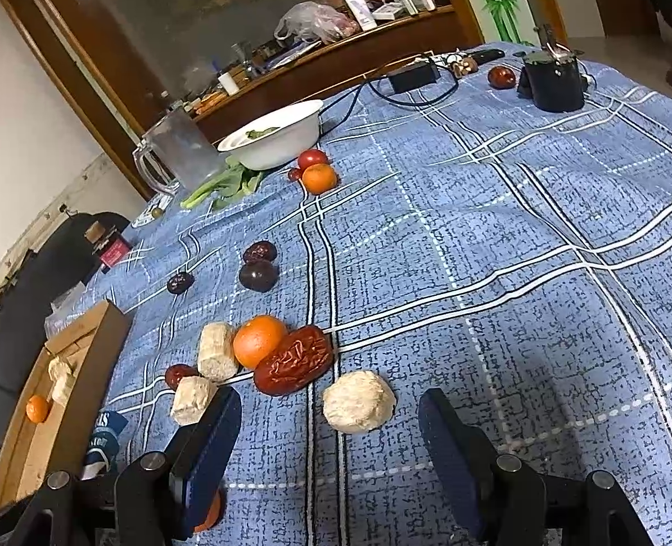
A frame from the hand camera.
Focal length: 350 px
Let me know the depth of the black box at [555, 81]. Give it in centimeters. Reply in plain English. Roughly 23.6cm.
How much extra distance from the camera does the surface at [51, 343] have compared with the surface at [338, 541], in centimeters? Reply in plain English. The surface at [51, 343] is farther by 25.2cm.
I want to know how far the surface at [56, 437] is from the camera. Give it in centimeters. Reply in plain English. Estimated at 19.1cm.
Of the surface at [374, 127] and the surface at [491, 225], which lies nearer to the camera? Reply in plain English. That would be the surface at [491, 225].
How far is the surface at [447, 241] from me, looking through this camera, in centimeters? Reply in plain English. Somewhere near 20.4cm.
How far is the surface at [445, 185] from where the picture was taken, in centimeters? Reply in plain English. 23.9cm from the camera.
